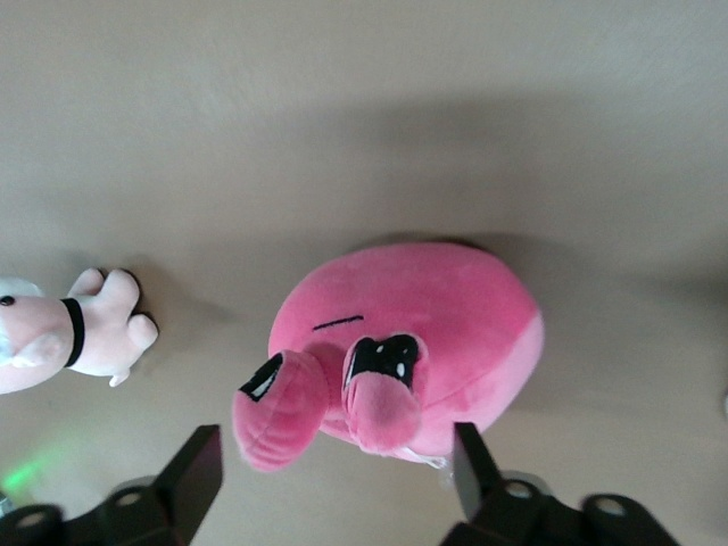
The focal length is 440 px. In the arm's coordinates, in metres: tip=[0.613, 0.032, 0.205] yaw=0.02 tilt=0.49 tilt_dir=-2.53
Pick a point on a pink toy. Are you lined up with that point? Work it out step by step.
Pink toy: at (400, 341)
Where the gripper would land: (377, 378)
Error right in the image: about 0.002 m
Error up in the image: about 0.006 m
Image right, in the arm's axes = (cos(yaw), sin(yaw)) = (cos(0.02), sin(0.02)) = (1.000, 0.020)
Image up, in the arm's axes = (-sin(yaw), cos(yaw)) = (-0.020, 1.000)
Move = error right * image right + error up * image up = 0.002 * (1.000, 0.020) + 0.006 * (-0.020, 1.000) = (0.002, 0.006) m
New position = tip + move = (0.613, 0.032) + (0.002, 0.006) = (0.615, 0.038) m
Length of the move = sqrt(0.002^2 + 0.006^2) = 0.006 m
Lined up (within 0.02 m)? 0.006 < 0.02, so yes
